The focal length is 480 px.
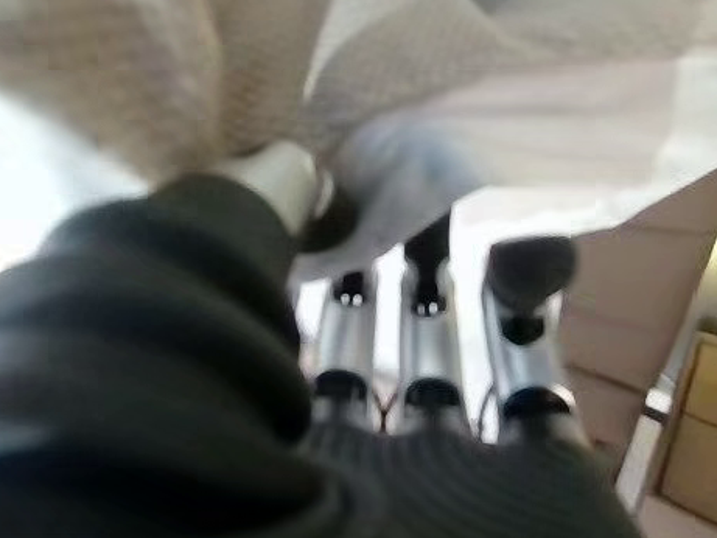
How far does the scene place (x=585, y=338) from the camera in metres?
0.761

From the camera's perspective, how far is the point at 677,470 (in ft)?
2.468

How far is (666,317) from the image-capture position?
671 millimetres

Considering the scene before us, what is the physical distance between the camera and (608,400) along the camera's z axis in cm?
84.4

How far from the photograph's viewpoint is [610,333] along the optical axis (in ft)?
2.400

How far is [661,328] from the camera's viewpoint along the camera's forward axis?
27.09 inches

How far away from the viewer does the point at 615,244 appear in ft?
2.024

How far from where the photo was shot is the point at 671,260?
59.8cm
